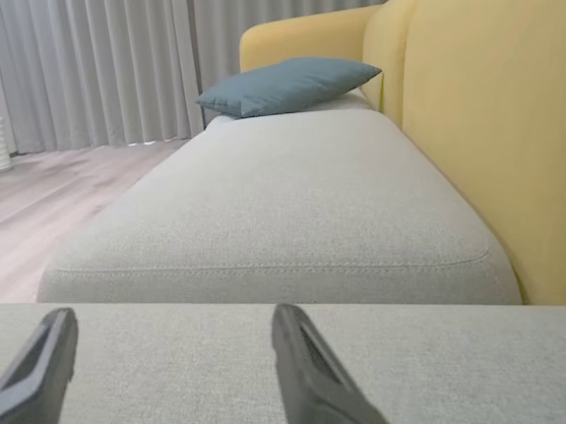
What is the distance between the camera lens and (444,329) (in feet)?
1.06

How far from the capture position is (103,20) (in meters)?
3.58

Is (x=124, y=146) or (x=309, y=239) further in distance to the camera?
(x=124, y=146)

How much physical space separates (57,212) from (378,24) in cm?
149.9

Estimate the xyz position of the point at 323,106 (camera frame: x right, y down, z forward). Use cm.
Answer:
(12.1, -34.1, 173.7)

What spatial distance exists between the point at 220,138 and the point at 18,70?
330.8cm

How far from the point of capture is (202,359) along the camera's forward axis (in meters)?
0.28

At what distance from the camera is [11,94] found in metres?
3.75

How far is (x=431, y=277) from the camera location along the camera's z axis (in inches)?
20.81

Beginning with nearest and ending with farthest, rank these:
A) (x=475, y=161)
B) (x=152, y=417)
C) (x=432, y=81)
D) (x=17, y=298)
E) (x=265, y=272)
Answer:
(x=152, y=417) → (x=265, y=272) → (x=475, y=161) → (x=432, y=81) → (x=17, y=298)

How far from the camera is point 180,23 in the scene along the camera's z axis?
140.30 inches

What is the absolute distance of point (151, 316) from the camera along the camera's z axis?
35.0 cm

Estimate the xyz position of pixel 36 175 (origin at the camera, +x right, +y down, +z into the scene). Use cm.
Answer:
(-156.4, -25.7, 293.1)

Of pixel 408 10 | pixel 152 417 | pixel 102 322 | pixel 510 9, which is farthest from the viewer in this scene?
pixel 408 10

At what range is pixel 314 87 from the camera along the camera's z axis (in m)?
1.65

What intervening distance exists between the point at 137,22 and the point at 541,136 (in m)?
3.54

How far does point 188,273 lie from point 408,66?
1067 millimetres

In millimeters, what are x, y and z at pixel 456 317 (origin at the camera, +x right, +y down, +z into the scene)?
(112, 71, 347)

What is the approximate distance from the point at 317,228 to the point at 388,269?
9.1cm

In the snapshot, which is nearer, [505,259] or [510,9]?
[505,259]

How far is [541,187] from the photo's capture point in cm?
55.1

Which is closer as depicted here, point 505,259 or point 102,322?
point 102,322

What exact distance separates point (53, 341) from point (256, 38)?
2.89 meters
